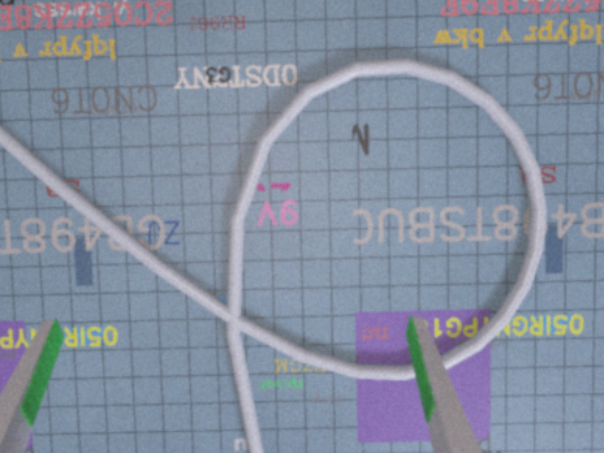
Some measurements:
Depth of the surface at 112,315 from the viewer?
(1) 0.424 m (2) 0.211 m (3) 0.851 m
2
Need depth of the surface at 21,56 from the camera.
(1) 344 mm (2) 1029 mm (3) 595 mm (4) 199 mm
4
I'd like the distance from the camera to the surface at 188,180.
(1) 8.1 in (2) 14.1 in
1
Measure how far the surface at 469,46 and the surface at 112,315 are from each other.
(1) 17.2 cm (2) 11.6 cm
1
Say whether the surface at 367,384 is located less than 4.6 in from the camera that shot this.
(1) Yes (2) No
2
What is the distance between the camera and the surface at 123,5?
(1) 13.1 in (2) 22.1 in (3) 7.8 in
3
